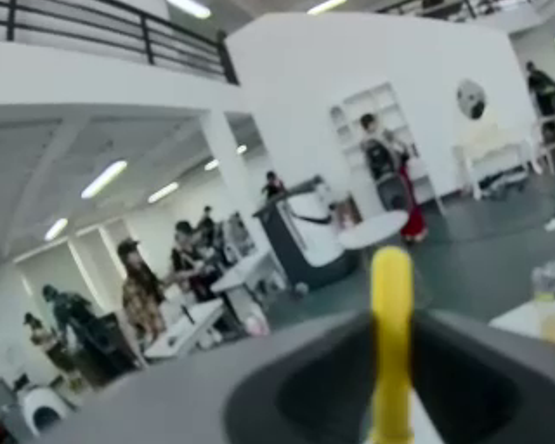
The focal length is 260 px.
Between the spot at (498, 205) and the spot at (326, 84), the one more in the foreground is the spot at (498, 205).
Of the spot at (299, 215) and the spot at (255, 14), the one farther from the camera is the spot at (255, 14).
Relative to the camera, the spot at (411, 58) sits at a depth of 8.6 ft.
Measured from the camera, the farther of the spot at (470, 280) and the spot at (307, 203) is the spot at (307, 203).
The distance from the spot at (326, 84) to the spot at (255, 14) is 11.3 ft.
